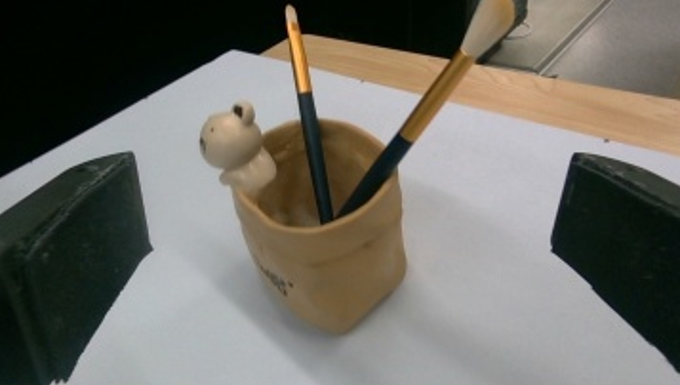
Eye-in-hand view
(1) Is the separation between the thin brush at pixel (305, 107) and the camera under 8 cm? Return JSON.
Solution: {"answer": false}
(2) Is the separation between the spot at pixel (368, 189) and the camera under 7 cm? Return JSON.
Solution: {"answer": false}
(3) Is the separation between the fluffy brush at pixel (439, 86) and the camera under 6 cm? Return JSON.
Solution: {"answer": false}
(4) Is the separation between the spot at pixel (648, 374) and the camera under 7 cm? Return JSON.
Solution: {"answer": false}
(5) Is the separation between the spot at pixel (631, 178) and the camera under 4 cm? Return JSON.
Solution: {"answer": false}
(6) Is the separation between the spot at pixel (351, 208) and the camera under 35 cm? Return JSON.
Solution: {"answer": true}
